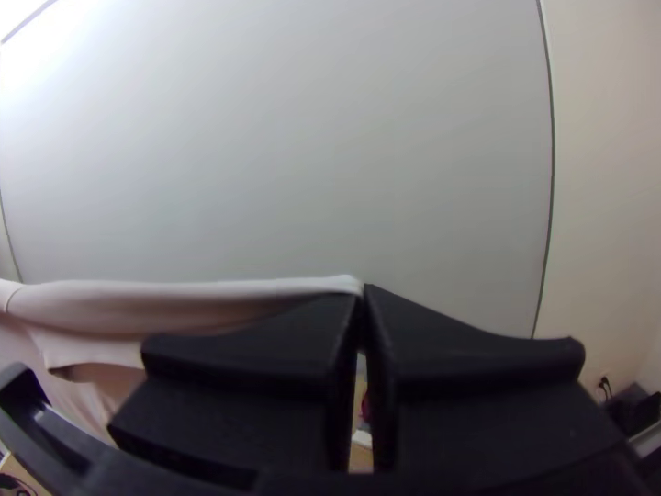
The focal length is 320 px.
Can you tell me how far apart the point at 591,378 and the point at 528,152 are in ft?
3.96

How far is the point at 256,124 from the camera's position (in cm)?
62.1

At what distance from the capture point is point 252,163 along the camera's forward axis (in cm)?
65.0

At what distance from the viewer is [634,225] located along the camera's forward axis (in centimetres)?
75.1

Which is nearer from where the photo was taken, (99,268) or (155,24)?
(155,24)

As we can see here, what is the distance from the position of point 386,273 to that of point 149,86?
72.6 centimetres

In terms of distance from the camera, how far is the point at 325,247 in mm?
723

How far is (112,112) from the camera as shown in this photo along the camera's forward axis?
23.07 inches

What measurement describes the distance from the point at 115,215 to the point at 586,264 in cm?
140.1

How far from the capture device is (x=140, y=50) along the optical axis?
1.767 ft

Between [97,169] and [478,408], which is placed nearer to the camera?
[478,408]

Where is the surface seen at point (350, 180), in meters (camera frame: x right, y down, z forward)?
(0.042, -0.146, 0.671)

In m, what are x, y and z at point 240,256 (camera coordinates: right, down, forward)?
(-0.212, 0.023, 0.721)

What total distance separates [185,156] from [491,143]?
714 mm

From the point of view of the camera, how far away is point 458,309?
2.631 feet

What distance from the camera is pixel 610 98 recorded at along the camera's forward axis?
0.59m

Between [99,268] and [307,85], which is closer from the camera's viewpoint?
[307,85]
